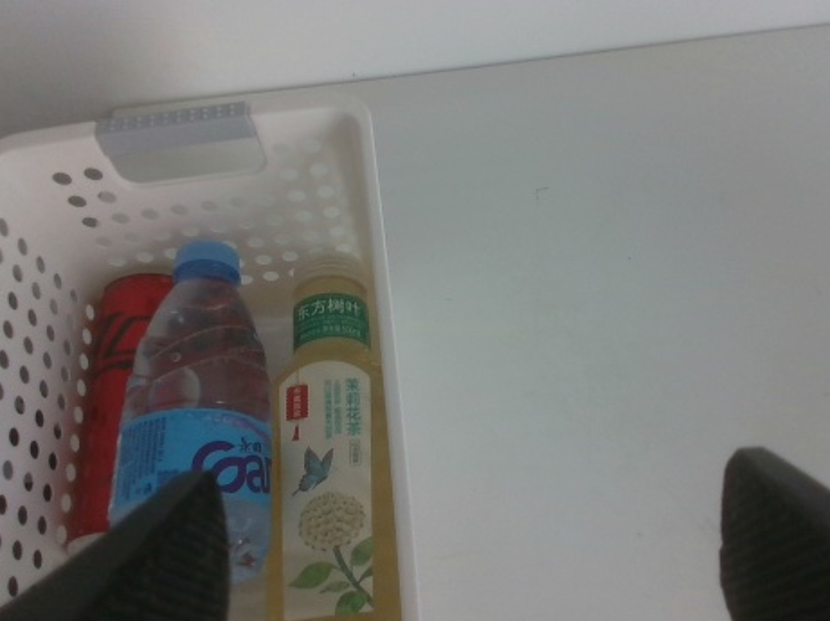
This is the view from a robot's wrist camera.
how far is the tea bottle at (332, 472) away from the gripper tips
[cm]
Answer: 23.8
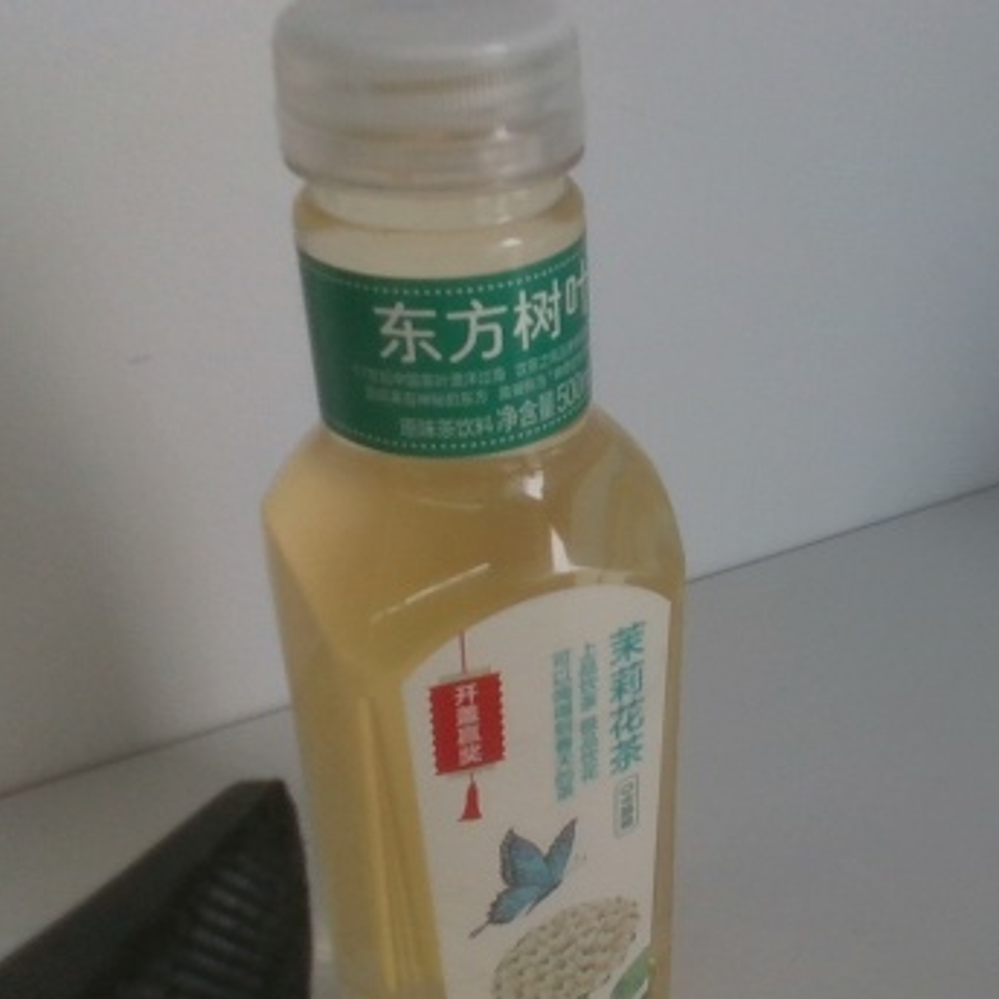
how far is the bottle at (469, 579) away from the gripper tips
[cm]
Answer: 7.4
